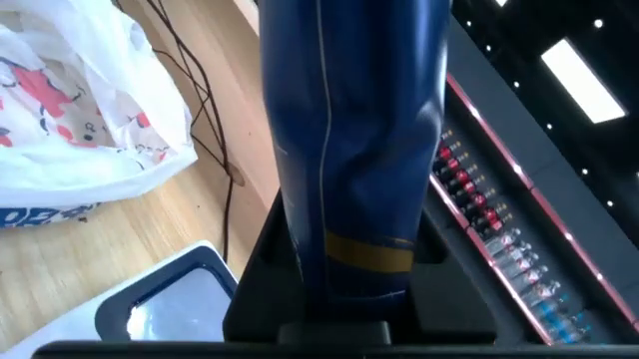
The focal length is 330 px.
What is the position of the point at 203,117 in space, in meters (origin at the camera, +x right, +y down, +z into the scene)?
(-0.187, -0.104, 0.527)

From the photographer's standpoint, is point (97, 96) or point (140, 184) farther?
point (97, 96)

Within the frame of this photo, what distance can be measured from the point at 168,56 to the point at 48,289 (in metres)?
0.460

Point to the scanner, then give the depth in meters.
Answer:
(164,309), 0.173 meters

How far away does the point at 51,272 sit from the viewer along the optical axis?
0.200 m

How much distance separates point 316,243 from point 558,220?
2.227 m

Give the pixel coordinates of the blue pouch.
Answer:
[348,140]

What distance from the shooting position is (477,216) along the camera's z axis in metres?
1.952

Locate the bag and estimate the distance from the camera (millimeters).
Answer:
(81, 110), 303 millimeters

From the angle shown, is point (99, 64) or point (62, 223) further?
point (99, 64)

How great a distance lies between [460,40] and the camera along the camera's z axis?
82.69 inches

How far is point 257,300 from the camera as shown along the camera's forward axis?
0.230 feet

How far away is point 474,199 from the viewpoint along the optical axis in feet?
6.438

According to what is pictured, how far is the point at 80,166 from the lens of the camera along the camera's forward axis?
200 mm

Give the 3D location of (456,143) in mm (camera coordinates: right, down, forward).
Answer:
(842, -236, 2001)

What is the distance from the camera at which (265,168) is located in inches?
21.47

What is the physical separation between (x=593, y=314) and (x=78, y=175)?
2437 mm

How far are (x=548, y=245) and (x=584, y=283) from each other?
26.8 centimetres

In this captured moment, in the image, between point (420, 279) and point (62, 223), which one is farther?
point (62, 223)

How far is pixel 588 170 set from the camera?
197.9 centimetres
